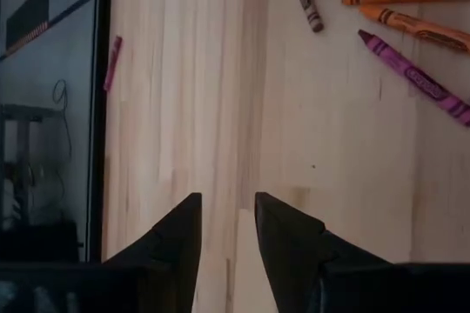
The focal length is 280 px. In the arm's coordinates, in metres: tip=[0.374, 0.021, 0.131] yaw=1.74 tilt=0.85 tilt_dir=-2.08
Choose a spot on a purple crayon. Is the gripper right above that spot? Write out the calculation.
Purple crayon: at (468, 116)
Going straight down, the gripper lands at: (341, 203)
Offset right in the image ≈ 0.075 m
Offset up in the image ≈ 0.049 m
Image right, in the arm's axes = (cos(yaw), sin(yaw)) = (cos(1.74), sin(1.74)) = (-0.168, 0.986)
Image up, in the arm's axes = (-sin(yaw), cos(yaw)) = (-0.986, -0.168)
Move = offset right · image right + offset up · image up = 0.075 · (-0.168, 0.986) + 0.049 · (-0.986, -0.168) = (-0.061, 0.066) m
Target = tip + move = (0.374, 0.021) + (-0.061, 0.066) = (0.313, 0.087) m
Length of the move = √((-0.061)² + 0.066²) = 0.090 m
Lined up (within 0.02 m)? 0.090 ≥ 0.02, so no
